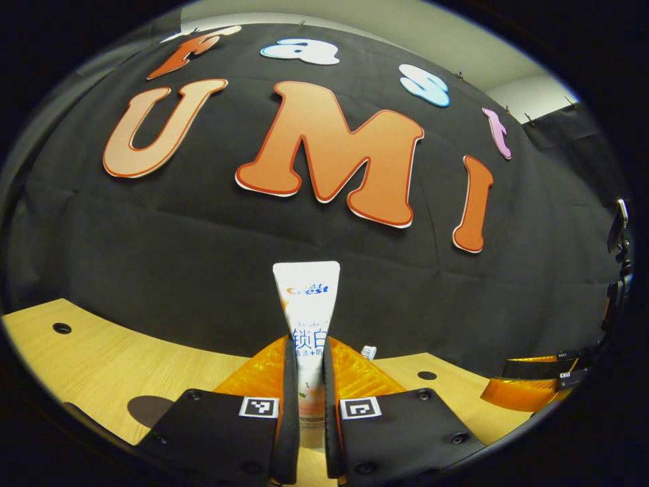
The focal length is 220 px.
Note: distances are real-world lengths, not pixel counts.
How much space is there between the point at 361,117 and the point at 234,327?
0.597 m

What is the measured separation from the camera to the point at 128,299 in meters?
0.298

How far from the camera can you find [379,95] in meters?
0.427

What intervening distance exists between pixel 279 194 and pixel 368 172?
0.198m

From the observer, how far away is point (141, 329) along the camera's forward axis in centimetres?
30.7

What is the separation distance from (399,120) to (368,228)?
340mm

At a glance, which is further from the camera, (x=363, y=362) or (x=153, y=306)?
(x=153, y=306)

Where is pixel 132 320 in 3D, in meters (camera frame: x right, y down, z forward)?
(-0.417, 0.191, 0.299)

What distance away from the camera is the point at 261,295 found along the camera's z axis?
0.394 m

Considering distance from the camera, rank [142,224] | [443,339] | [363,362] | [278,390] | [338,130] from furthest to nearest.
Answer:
1. [443,339]
2. [338,130]
3. [142,224]
4. [363,362]
5. [278,390]

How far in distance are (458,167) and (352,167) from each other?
1.216 feet

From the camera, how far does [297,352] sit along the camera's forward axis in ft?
0.365

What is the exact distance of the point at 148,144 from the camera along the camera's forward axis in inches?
11.53

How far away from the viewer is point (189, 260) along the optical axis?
344 mm

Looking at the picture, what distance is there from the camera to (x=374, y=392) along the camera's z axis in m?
0.070

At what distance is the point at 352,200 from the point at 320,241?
0.114 meters

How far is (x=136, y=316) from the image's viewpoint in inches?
11.97

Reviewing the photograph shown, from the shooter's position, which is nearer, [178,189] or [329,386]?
[329,386]

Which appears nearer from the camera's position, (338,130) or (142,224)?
(142,224)

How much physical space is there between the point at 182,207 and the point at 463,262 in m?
0.743

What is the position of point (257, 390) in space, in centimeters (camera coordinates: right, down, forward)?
(-2.8, 7.2, 7.0)

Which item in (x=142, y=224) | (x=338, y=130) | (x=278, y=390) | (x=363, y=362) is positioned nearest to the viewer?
(x=278, y=390)

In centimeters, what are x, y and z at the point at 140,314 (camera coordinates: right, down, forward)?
(-38.5, 17.0, 30.9)
